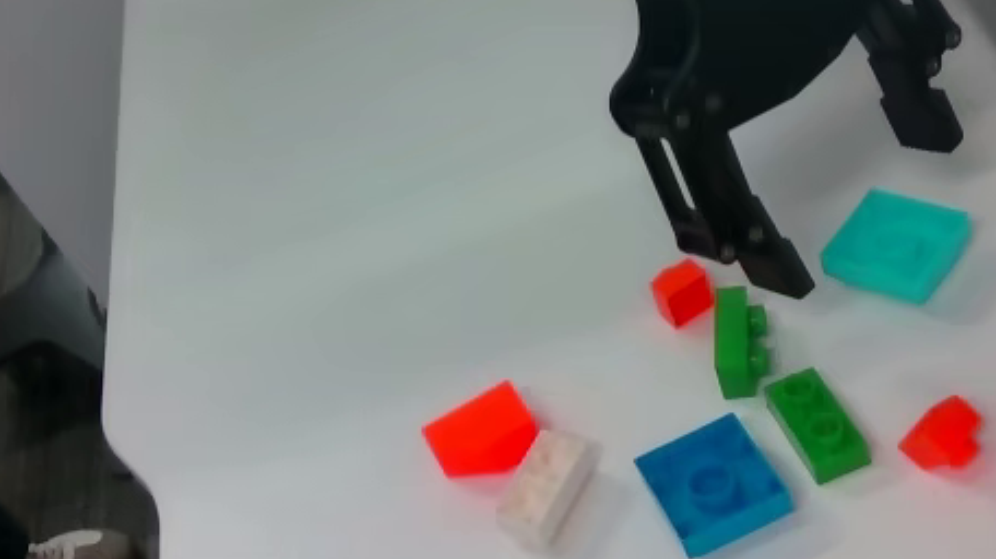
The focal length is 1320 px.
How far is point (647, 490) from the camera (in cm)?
38.2
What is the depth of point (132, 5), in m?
0.712
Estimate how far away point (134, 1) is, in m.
0.715
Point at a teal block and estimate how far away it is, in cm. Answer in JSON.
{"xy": [894, 245], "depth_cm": 40.2}
